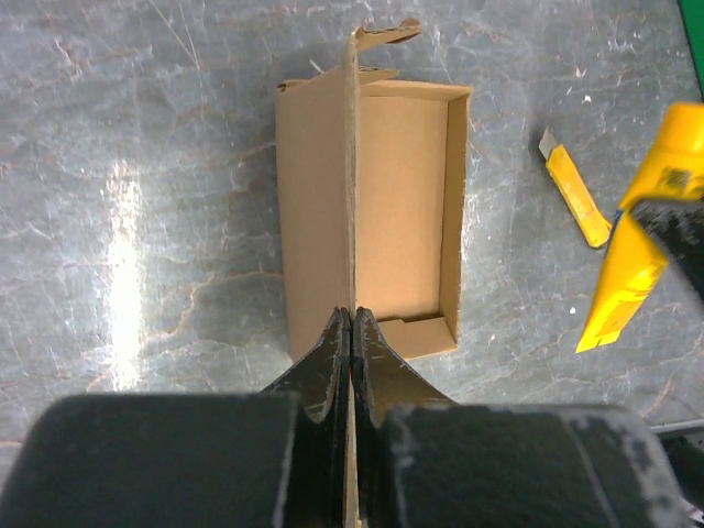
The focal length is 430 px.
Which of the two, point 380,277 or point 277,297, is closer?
point 277,297

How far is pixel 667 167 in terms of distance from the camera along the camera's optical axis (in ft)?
0.739

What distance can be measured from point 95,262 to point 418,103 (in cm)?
25.2

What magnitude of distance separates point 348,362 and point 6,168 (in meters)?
0.267

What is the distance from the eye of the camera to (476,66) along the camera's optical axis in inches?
13.44

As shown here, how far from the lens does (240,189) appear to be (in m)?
0.300

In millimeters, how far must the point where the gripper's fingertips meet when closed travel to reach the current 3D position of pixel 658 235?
188

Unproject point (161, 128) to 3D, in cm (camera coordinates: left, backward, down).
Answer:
(12.7, -27.5, -8.8)

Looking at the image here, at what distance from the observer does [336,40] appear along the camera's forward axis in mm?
300

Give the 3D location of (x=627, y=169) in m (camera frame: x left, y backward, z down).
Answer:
(-0.265, -0.422, -0.094)

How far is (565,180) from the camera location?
1.256 feet

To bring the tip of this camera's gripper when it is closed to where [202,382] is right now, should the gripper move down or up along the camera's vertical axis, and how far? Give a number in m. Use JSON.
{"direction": "down", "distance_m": 0.068}

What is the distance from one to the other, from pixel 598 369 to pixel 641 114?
0.874 ft

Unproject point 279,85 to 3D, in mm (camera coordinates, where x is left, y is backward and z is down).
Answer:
(54, -291, -122)

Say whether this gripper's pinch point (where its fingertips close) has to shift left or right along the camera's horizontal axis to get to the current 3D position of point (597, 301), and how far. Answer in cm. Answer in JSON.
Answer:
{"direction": "right", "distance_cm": 14.8}

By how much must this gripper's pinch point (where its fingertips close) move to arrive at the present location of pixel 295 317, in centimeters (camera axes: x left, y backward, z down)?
(4.3, -15.9, 1.8)

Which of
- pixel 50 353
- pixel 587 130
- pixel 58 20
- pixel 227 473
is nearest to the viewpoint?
pixel 227 473

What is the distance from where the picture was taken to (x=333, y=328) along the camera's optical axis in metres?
0.124

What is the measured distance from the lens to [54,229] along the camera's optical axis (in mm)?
267

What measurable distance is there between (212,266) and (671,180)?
28.3 centimetres

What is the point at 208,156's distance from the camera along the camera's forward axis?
0.946 feet

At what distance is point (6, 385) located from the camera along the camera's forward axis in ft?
0.905

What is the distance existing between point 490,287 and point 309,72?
238mm

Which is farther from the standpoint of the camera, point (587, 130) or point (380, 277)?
point (587, 130)

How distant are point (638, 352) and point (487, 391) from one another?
207mm

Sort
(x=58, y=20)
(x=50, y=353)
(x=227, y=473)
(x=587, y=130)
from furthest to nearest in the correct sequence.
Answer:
(x=587, y=130)
(x=50, y=353)
(x=58, y=20)
(x=227, y=473)
